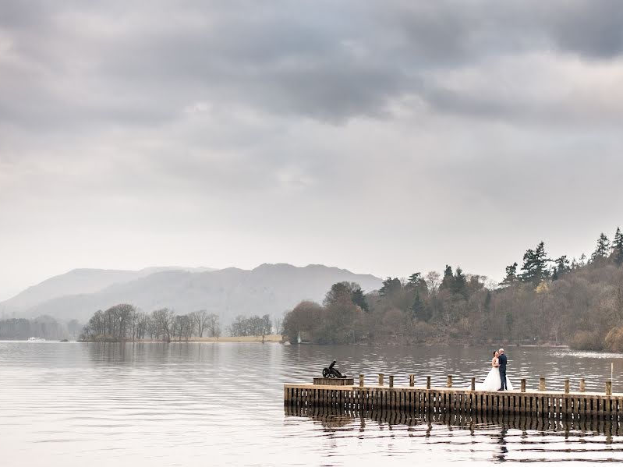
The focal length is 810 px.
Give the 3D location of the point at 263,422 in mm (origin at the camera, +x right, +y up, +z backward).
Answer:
(-3058, -12203, -52378)

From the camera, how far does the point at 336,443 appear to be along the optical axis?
44.0 m

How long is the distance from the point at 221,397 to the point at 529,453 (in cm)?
3479

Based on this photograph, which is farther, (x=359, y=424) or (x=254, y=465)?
(x=359, y=424)

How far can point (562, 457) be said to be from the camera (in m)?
40.1

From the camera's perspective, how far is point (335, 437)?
46.0 meters

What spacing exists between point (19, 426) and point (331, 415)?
20.1m

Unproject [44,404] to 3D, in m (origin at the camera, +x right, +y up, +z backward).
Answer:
(-21.18, -13.53, -64.78)

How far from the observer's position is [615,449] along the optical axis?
42301mm

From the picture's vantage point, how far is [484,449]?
42.4 m

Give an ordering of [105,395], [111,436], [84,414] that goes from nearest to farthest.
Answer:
[111,436]
[84,414]
[105,395]

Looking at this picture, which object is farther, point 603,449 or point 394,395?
point 394,395

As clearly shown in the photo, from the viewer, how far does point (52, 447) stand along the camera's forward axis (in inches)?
1701

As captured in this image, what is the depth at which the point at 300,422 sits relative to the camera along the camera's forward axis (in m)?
52.5

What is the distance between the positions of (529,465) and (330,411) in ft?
70.8

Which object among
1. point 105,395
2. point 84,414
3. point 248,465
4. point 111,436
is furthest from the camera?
point 105,395

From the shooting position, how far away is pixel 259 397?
70.5 metres

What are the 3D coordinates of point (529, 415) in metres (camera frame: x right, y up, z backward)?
(14.49, -12.12, -53.67)

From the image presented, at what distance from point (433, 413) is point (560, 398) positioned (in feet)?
28.2

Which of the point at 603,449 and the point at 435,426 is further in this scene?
the point at 435,426

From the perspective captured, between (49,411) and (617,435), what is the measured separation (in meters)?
39.0

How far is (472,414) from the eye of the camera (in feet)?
181

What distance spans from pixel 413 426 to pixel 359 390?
9141 mm
